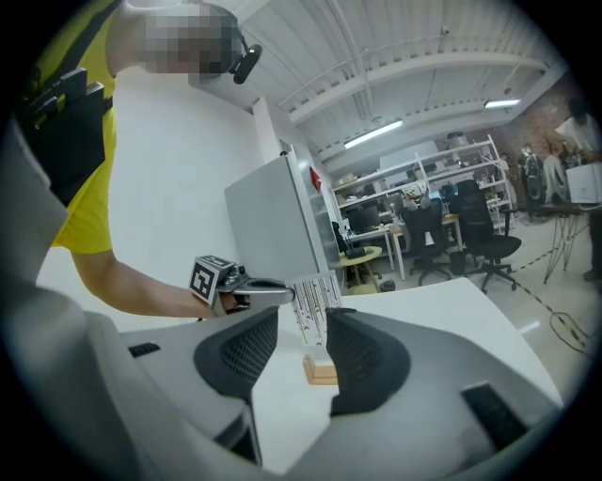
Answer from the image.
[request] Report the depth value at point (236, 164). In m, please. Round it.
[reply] Approx. 1.13 m
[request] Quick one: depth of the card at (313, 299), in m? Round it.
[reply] Approx. 0.22 m
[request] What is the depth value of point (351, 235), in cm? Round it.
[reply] Approx. 277 cm
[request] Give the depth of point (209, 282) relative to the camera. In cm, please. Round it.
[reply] Approx. 21 cm
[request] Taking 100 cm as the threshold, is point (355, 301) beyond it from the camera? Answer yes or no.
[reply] No
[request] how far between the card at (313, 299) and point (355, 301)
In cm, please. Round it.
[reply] Approx. 35 cm
